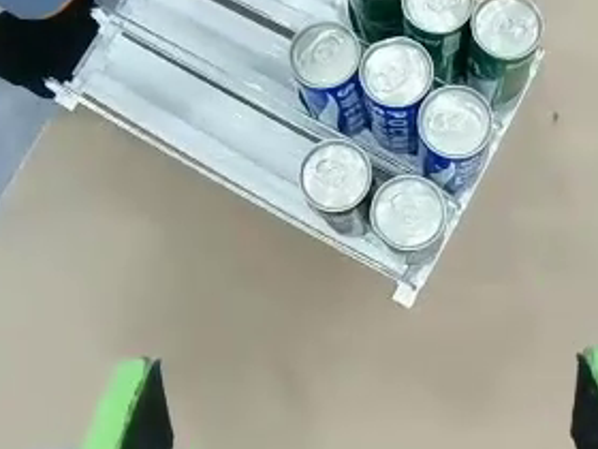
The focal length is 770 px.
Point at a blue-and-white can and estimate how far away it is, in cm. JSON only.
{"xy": [323, 52], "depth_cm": 54.0}
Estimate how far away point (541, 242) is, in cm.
63.3
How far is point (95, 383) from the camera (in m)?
0.62
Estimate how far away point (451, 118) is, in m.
0.52
